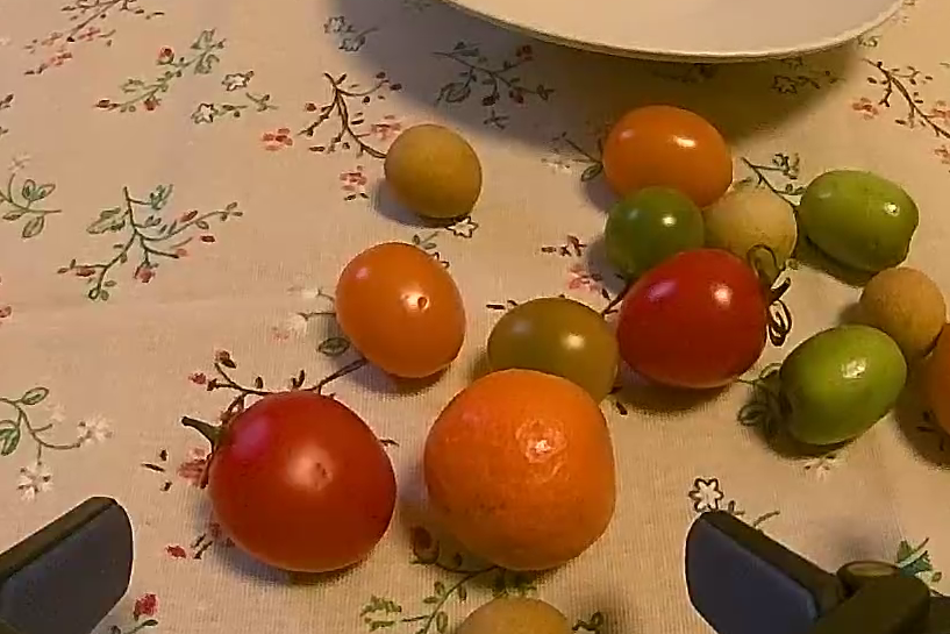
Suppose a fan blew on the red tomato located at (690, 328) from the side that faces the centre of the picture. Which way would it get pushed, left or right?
right

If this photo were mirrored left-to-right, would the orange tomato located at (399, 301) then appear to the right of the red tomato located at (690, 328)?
yes

